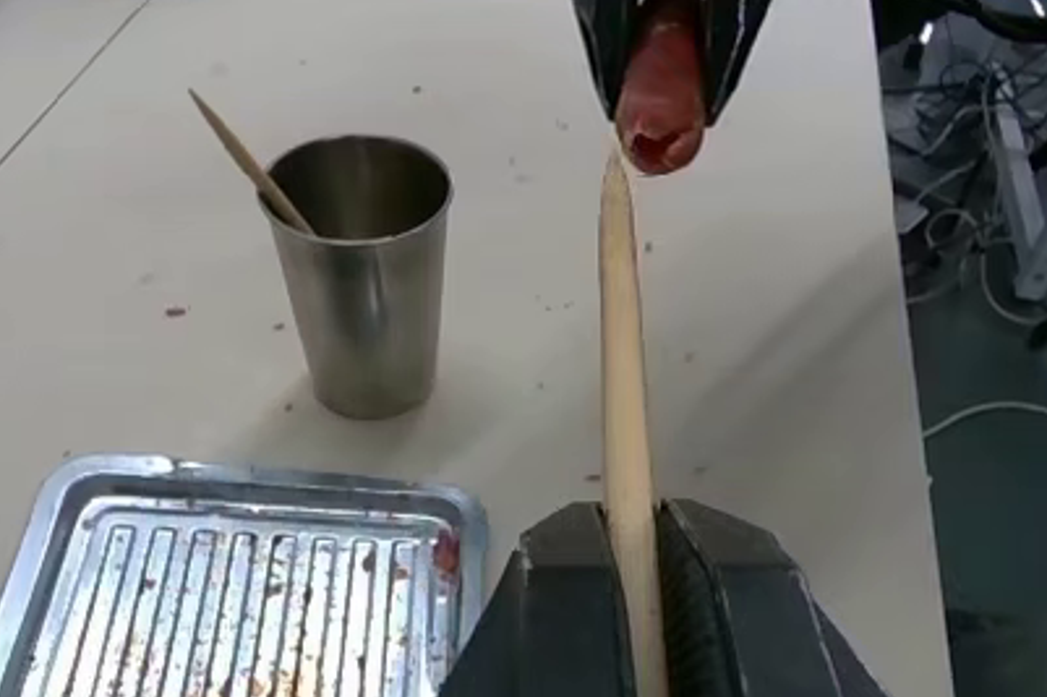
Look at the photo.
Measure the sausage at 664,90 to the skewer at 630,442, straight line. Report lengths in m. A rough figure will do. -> The sausage at 664,90 and the skewer at 630,442 are 0.10 m apart.
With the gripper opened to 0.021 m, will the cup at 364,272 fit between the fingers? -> Nope
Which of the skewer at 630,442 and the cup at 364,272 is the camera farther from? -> Between the skewer at 630,442 and the cup at 364,272, the more distant from the lens is the cup.
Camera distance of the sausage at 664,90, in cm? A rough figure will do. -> The sausage at 664,90 lies at roughly 17 cm from the camera.
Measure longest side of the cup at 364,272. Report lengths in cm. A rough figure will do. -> Along its longest axis, the cup at 364,272 measures 9 cm.
